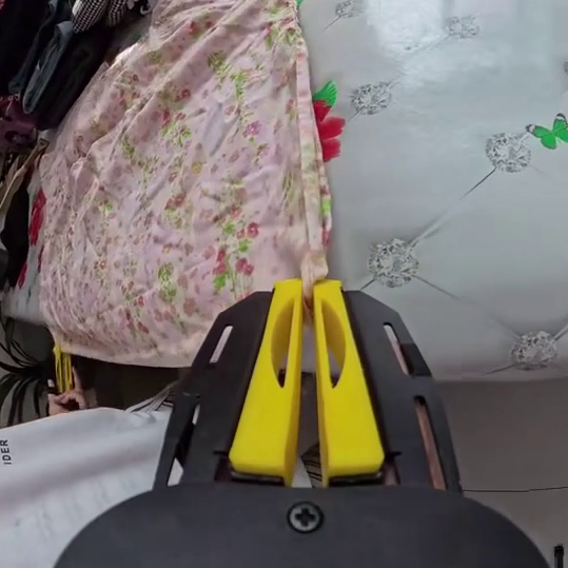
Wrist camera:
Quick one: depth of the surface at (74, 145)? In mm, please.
588 millimeters

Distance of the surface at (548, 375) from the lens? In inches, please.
6.3 inches

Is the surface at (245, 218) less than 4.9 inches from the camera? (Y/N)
N

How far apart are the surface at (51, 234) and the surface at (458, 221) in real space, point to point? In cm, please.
81.6 centimeters

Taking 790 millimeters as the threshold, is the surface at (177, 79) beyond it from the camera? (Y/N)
N

